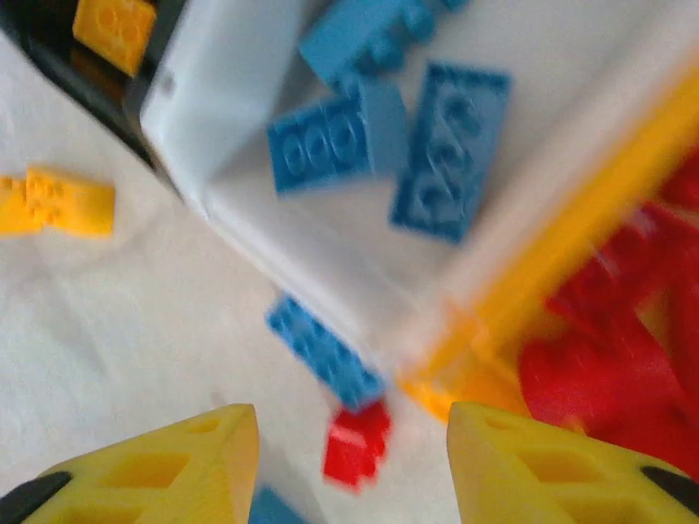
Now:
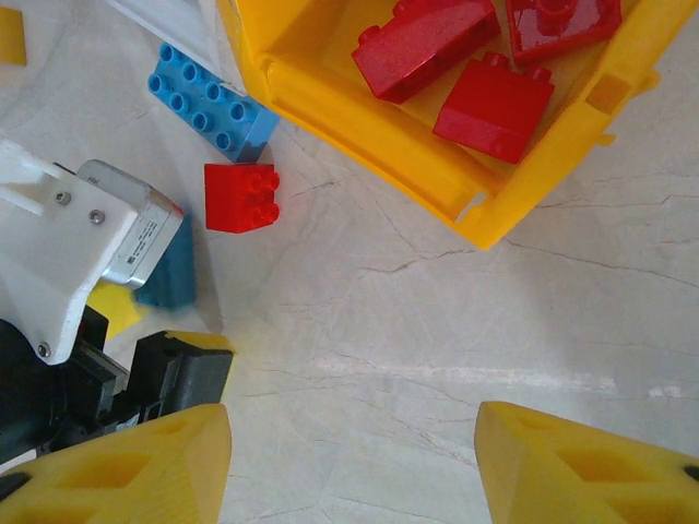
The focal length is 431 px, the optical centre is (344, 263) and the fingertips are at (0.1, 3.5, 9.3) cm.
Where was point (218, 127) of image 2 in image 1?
[345, 384]
